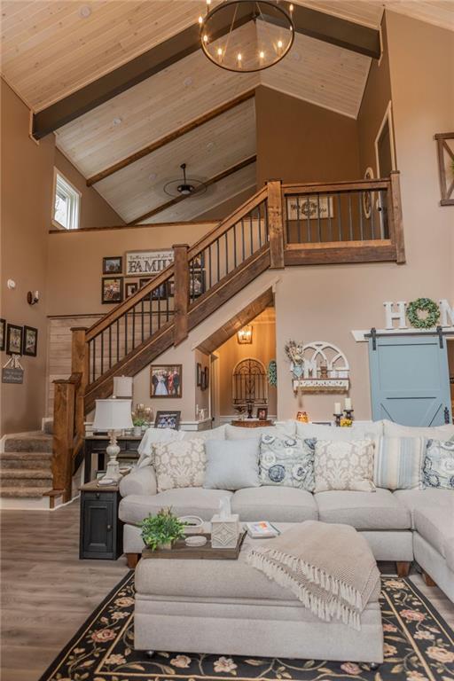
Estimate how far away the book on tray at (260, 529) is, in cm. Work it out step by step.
Edges: (246, 530), (279, 530)
Real size ≈ 19.9 cm
Size in pixels = 279 − 246 = 33 px
Focal length ≈ 460 px
Distance from the camera = focal length × real size ÷ size in pixels = 460 × 19.9 ÷ 33 = 277.4 cm
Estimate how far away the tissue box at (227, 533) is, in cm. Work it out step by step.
Edges: (222, 512), (222, 549)
Real size ≈ 19.2 cm
Size in pixels = 549 − 512 = 37 px
Distance from the camera = focal length × real size ÷ size in pixels = 460 × 19.2 ÷ 37 = 238.7 cm
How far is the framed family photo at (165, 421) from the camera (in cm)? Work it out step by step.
Edges: (154, 420), (180, 420)
Real size ≈ 32.8 cm
Size in pixels = 180 − 154 = 26 px
Distance from the camera = focal length × real size ÷ size in pixels = 460 × 32.8 ÷ 26 = 580.3 cm
